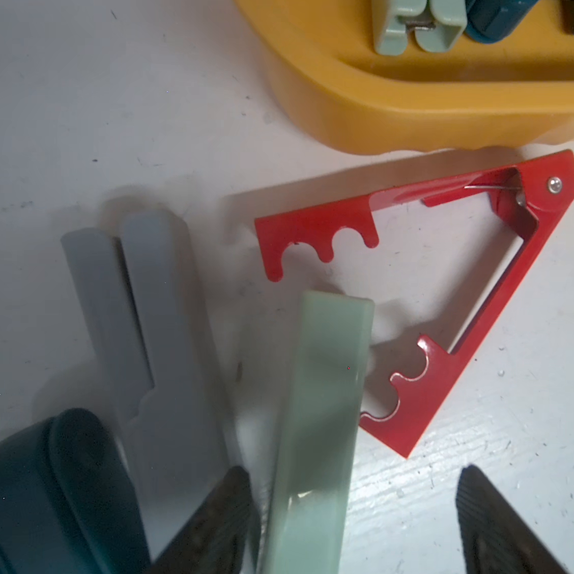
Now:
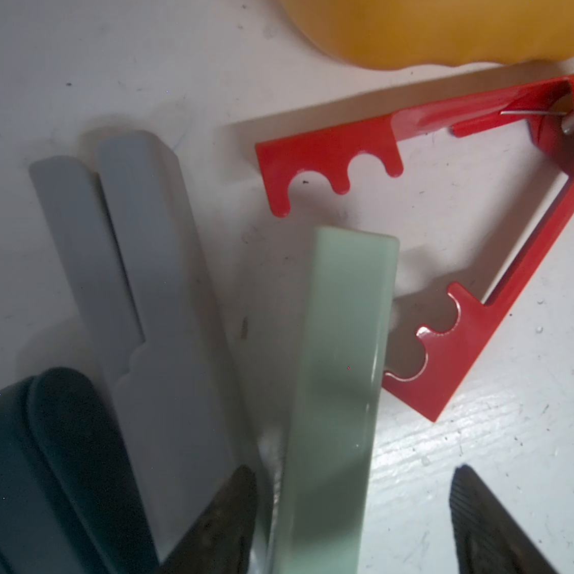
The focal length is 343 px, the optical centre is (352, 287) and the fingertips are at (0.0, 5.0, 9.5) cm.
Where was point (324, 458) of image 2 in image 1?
[307, 489]
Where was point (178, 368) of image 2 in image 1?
[182, 411]
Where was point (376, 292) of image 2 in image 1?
[354, 347]
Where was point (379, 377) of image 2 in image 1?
[356, 418]
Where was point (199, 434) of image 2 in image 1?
[198, 469]
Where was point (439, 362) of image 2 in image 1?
[410, 404]
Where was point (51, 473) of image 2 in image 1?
[66, 504]
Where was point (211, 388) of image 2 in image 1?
[210, 428]
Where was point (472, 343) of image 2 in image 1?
[439, 386]
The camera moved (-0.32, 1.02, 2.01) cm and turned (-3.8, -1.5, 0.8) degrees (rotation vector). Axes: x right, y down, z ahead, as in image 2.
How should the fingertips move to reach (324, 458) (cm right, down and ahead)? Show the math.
Match in image 1: (307, 489)
Lens distortion: small
Without the rotation = (307, 489) rotated by (3.8, 1.5, -0.8) degrees = (320, 459)
Disparity in x = 320 − 324 = -4 px, too small to triangulate
Depth by eye ≈ 10.3 cm
Right of the camera ≈ -0.8 cm
Down from the camera ≈ 4.8 cm
From the fingertips = (right, down, depth) − fingertips = (-0.8, 4.8, 10.3) − (0.0, 5.0, 9.5) = (-0.8, -0.2, 0.8) cm
Is that point where the fingertips would close? maybe
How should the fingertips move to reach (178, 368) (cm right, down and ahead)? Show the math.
Match in image 1: (182, 411)
Lens distortion: small
Without the rotation = (182, 411) rotated by (3.8, 1.5, -0.8) degrees = (198, 387)
Disparity in x = 198 − 178 = 20 px
Pixels from centre = 198 − 352 = -154 px
Depth = (focal length × move right − pixels from centre × move ahead) ÷ disparity = (343 × (-0.32) − (-154) × 2.01) ÷ 20 = (-109.76 − (-309.54)) ÷ 20 = 199.78 ÷ 20 = 10.0 cm
Right of the camera ≈ -5.1 cm
Down from the camera ≈ 2.2 cm
From the fingertips = (right, down, depth) − fingertips = (-5.1, 2.2, 10.0) − (0.0, 5.0, 9.5) = (-5.1, -2.8, 0.5) cm
Is that point where the fingertips would close? no
